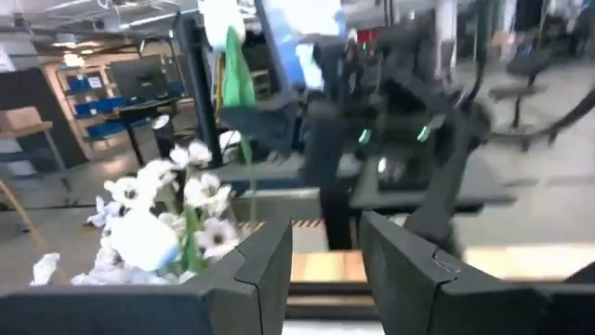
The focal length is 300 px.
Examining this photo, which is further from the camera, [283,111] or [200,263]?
[283,111]

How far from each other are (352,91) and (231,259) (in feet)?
0.755

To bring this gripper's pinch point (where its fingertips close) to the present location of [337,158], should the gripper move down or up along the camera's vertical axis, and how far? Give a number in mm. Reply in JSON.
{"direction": "up", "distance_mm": 28}

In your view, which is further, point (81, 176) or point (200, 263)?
point (81, 176)

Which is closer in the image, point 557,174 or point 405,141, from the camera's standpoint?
point 405,141

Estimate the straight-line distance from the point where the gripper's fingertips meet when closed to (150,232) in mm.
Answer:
151

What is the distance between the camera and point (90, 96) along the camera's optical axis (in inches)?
185.01

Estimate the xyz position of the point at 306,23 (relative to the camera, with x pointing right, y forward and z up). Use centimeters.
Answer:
(1.7, 81.5, 39.8)

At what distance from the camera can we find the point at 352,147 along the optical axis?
11.30 inches

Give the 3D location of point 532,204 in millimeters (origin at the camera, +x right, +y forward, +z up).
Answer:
(1639, 2103, -239)

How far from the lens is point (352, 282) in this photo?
0.537 m

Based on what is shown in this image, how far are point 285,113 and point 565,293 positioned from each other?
0.245 meters

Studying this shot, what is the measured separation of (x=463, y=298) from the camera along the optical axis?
0.050m

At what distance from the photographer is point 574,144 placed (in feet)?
9.354

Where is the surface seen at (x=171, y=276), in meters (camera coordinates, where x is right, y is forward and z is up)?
(-0.092, 0.215, -0.076)

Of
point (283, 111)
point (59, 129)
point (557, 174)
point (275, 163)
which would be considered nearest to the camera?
point (283, 111)

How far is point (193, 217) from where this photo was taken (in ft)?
0.755

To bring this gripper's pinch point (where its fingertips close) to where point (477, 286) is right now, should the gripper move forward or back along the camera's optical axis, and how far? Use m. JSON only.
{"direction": "back", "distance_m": 0.053}

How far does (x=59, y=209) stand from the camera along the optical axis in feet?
11.086

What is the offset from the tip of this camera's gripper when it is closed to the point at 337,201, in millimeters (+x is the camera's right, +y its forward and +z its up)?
(82, 648, -59)

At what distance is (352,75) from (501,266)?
1.563 ft

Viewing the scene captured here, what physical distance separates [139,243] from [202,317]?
7.89 inches

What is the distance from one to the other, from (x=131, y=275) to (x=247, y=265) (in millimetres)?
194

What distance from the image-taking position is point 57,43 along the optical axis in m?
4.590

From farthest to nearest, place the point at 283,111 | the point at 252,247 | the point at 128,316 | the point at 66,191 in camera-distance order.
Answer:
1. the point at 66,191
2. the point at 283,111
3. the point at 252,247
4. the point at 128,316

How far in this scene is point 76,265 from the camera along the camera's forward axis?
2290mm

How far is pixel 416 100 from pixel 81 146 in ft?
18.681
